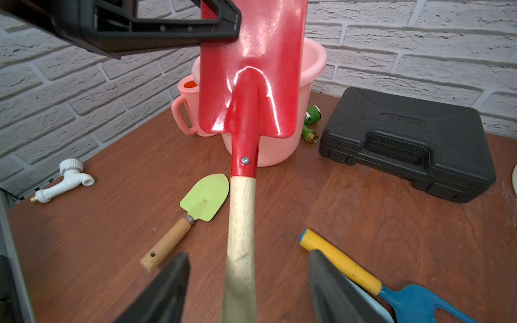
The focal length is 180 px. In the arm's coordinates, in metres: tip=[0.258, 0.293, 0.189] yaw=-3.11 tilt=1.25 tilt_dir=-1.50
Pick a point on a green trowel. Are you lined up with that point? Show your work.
Green trowel: pixel (202, 202)
Going straight down, the gripper lands at: (269, 314)
Offset right in the image ≈ -0.118 m
Offset up in the image ≈ 0.157 m
Image right, in the arm's axes = (cos(yaw), sin(yaw)) = (cos(-3.11), sin(-3.11)) = (-1.000, -0.032)
Image up, in the arm's axes = (-sin(yaw), cos(yaw)) = (0.032, -1.000)
Move = offset right × image right + offset up × image up = -0.118 × (-1.000, -0.032) + 0.157 × (0.032, -1.000) = (0.123, -0.153) m
New position = tip + move = (0.258, 0.293) + (0.123, -0.153) = (0.381, 0.140) m
Distance to move = √(0.123² + (-0.153)²) = 0.196 m
Lined up (within 0.02 m)? 0.196 ≥ 0.02, so no
